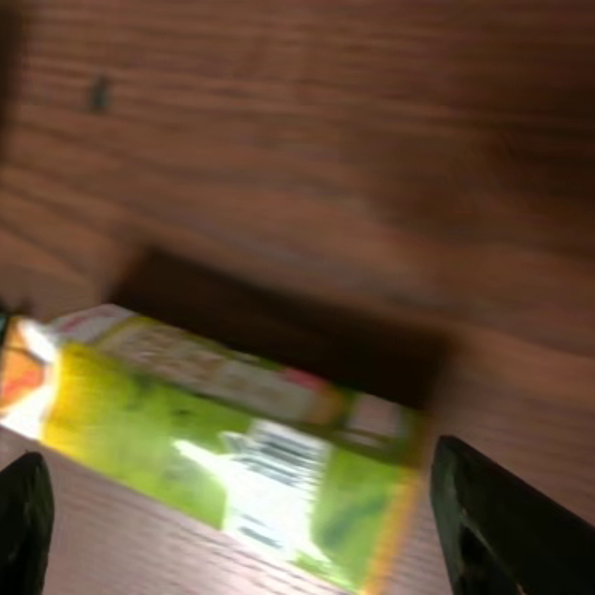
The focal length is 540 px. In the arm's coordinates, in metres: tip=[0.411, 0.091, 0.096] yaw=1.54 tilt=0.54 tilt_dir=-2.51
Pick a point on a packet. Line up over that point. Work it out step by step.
Packet: pixel (260, 447)
Spot straight below the gripper: (300, 419)
Error right in the picture ≈ -0.010 m
Error up in the picture ≈ -0.006 m
Picture right, in the arm's axes = (cos(yaw), sin(yaw)) = (cos(1.54), sin(1.54)) = (0.031, 1.000)
Picture up, in the arm's axes = (-sin(yaw), cos(yaw)) = (-1.000, 0.031)
Move = error right × picture right + error up × picture up = -0.010 × (0.031, 1.000) + (-0.006) × (-1.000, 0.031) = (0.006, -0.010) m
New position = tip + move = (0.411, 0.091) + (0.006, -0.010) = (0.417, 0.081) m
Length of the move = √(0.006² + (-0.010)²) = 0.012 m
Lined up before moving (within 0.02 m)? 0.012 < 0.02, so yes
